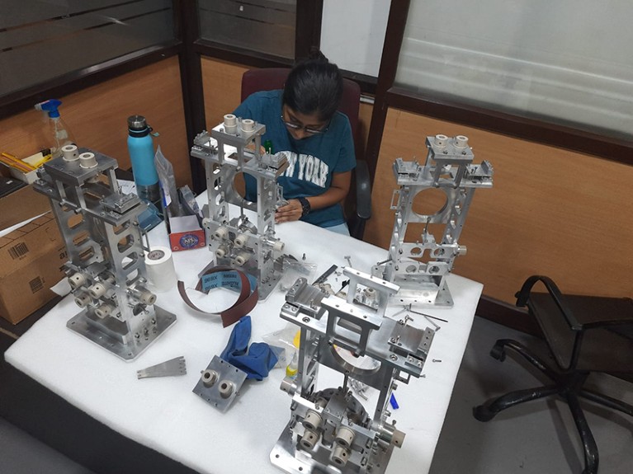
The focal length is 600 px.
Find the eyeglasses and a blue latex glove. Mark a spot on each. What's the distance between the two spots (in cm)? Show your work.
Eyeglasses: at (304, 127), depth ≈ 164.1 cm
Blue latex glove: at (253, 354), depth ≈ 128.5 cm
Gap in the image plane ≈ 56.3 cm
Depth gap = 164.1 - 128.5 = 35.6 cm
Straight-line distance = √(gap in the image plane² + depth gap²) = √(56.3² + 35.6²) = 66.6 cm
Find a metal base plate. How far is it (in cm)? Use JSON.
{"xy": [116, 343], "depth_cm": 131.5}
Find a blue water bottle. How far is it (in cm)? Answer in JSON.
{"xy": [143, 158], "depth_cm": 178.9}
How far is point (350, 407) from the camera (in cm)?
112.1
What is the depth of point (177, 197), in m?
1.61
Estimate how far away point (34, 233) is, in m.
1.50
